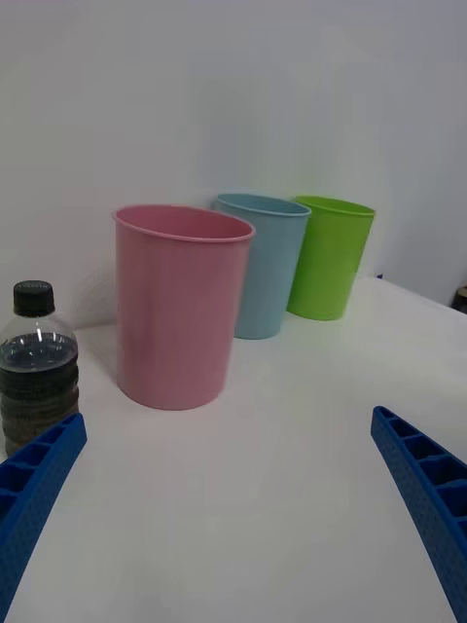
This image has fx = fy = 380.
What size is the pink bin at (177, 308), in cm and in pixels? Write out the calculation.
Actual size: about 27.0 cm
Edge pixels: (184, 206), (184, 409)
Size in pixels = 409 - 206 = 203 px
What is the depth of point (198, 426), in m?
0.460
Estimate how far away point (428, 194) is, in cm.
108.9
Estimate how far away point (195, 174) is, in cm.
63.6
